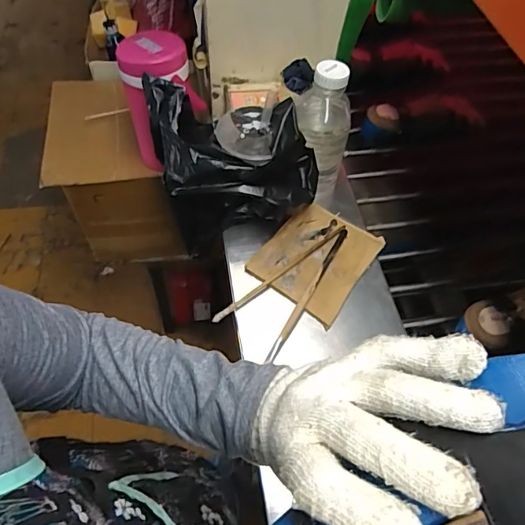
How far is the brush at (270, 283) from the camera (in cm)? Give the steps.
Opposite edges: (214, 315), (345, 228)
Physical span parallel to the image plane ≈ 23.6 cm
Span in the image = √((345 − 214)² + (315 − 228)²) = 157 px
Focal length ≈ 470 px
Distance = focal length × physical span ÷ span in the image = 470 × 23.6 ÷ 157 = 70.6 cm
